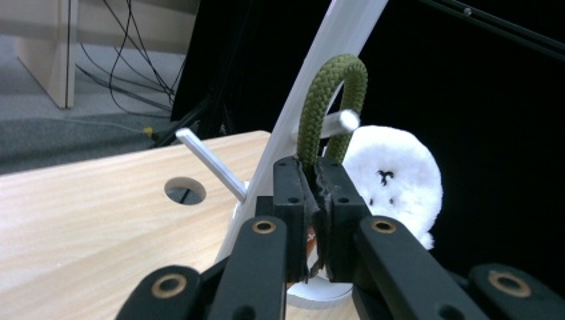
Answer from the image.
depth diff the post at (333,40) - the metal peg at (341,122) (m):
0.02
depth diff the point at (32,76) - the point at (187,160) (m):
1.12
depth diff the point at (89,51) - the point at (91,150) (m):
0.51
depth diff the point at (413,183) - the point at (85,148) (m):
-0.97
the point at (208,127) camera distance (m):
1.35
